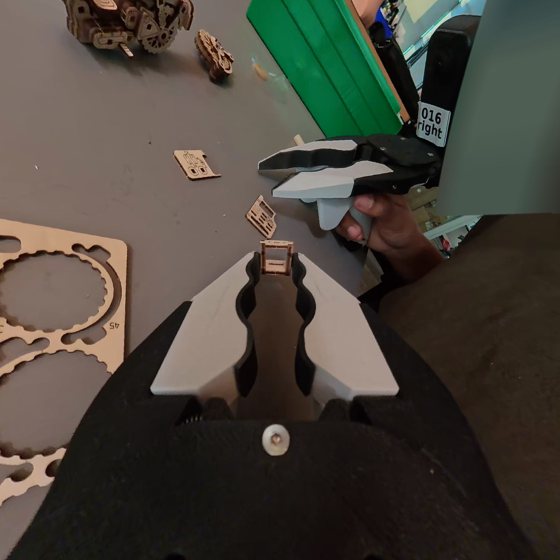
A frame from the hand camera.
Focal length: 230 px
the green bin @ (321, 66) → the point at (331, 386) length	17.7 inches
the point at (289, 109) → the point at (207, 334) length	14.7 inches
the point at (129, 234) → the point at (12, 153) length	2.1 inches
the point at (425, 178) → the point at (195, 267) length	8.0 inches
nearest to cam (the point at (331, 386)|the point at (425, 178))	the point at (331, 386)
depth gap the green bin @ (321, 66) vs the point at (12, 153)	9.7 inches
